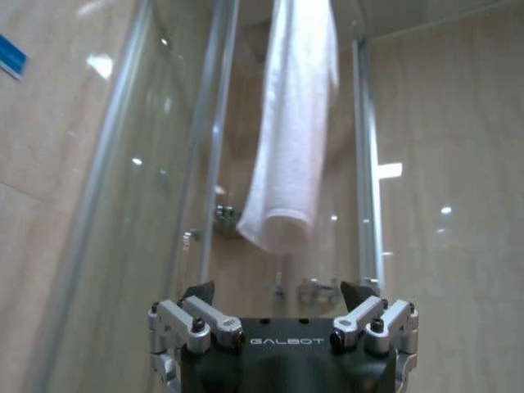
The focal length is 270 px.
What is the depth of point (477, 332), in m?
1.035
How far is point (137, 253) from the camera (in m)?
0.914
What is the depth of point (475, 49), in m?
1.443
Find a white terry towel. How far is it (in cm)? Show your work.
Location: (300, 78)
Endpoints: (262, 120), (326, 130)
Span in the image = √((326 - 262)² + (130 - 120)²) = 65 px
Actual span ≈ 16.5 cm
Depth = focal length · actual span / span in the image = 270 · 16.5 / 65 = 68.5 cm
